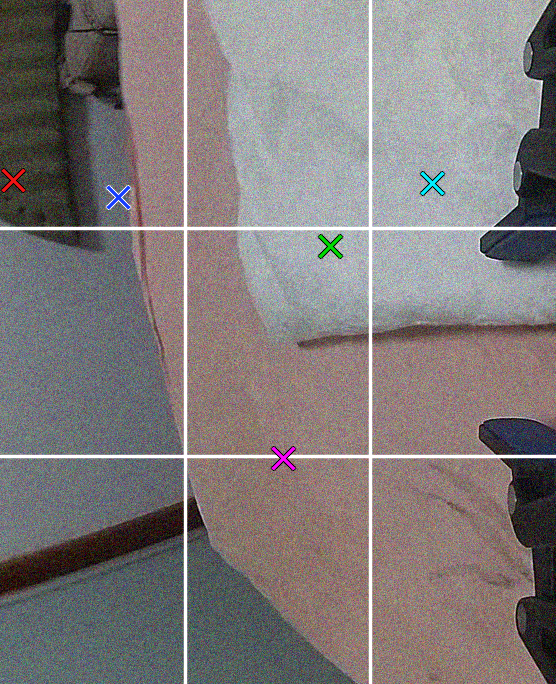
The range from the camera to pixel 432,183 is 6.7in.
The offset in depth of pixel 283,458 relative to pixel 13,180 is -31.6in.
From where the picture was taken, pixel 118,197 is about 52.2in away.
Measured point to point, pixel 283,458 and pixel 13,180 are 44.5in apart.
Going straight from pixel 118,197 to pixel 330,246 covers 48.7in.
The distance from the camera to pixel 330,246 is 8.5in.
